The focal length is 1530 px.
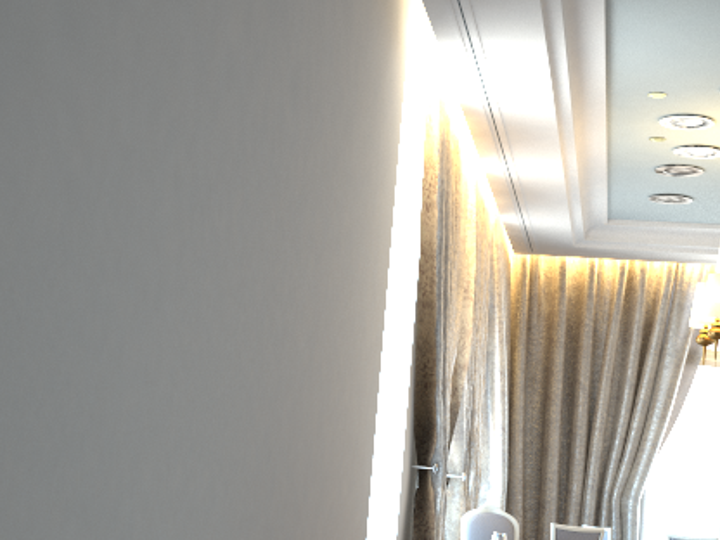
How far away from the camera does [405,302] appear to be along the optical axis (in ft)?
36.6

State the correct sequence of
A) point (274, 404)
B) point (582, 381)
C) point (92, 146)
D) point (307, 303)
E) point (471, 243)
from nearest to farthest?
point (92, 146), point (274, 404), point (307, 303), point (471, 243), point (582, 381)

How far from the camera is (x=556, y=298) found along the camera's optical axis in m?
17.4

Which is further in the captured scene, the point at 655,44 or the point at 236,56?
the point at 655,44

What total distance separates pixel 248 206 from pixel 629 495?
11.5 meters

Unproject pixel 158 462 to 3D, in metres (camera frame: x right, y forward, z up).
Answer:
(-0.67, 5.05, -0.64)

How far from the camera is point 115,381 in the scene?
15.0 ft

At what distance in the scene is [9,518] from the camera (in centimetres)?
381

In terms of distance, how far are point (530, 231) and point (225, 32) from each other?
35.0ft

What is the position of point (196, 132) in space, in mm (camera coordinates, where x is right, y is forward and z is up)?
(-565, 5281, 474)

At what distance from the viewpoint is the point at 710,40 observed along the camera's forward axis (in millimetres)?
10176

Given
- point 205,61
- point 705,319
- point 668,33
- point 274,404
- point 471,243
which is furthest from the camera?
point 471,243

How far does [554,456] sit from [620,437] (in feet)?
2.43

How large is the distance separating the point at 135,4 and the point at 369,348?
4880 mm

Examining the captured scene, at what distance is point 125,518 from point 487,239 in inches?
404

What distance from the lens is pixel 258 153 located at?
6.19 m

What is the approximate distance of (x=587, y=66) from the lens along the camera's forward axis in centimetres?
1077

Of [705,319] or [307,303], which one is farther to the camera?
[705,319]

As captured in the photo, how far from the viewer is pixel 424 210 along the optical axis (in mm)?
11130

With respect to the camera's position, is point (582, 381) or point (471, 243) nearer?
point (471, 243)

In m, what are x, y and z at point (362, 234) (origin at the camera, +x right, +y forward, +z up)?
(0.01, 8.74, 0.20)

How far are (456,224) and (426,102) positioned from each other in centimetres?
120

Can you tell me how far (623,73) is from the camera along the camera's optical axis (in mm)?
11056
